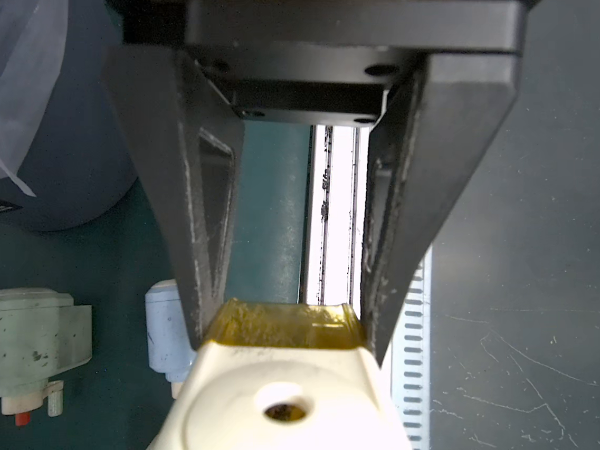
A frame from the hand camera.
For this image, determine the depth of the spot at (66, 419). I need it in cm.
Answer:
30.4 centimeters
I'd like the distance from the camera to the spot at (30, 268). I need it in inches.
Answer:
12.8 inches
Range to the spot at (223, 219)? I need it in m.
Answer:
0.111 meters
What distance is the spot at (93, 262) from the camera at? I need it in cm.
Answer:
33.4 centimeters
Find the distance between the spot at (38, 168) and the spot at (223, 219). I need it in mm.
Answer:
173 millimeters
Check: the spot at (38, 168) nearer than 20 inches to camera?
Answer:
yes
